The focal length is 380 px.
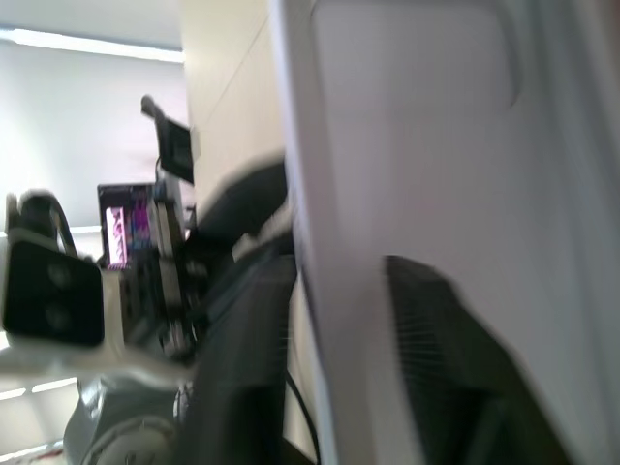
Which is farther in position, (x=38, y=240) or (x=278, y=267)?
(x=38, y=240)

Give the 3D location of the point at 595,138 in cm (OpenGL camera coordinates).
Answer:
(7.9, 2.5, -10.2)

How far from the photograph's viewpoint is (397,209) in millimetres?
101

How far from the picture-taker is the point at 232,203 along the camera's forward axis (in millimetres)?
162

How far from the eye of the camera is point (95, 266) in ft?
0.496

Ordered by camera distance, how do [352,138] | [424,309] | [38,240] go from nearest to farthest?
[424,309] → [352,138] → [38,240]

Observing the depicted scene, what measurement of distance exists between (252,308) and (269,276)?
12 mm

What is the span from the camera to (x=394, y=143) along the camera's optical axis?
10.2 cm

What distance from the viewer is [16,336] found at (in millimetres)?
127

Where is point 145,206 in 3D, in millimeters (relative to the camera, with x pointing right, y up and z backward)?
(-69, 11, -166)

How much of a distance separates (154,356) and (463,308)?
13.3 cm

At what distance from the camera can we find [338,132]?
9.9 cm

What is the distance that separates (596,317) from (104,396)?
231 mm

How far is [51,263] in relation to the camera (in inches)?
5.44

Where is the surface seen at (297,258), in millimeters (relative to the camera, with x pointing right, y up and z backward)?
(-2, -6, -94)

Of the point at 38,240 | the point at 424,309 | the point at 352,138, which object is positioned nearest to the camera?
the point at 424,309

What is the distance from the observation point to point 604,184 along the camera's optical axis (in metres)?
0.103

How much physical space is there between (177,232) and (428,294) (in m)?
0.119

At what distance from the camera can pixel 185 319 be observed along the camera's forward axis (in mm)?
161

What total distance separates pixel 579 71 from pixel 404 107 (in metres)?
0.049

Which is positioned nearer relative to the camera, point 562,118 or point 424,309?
point 424,309

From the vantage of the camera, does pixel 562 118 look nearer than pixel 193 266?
Yes
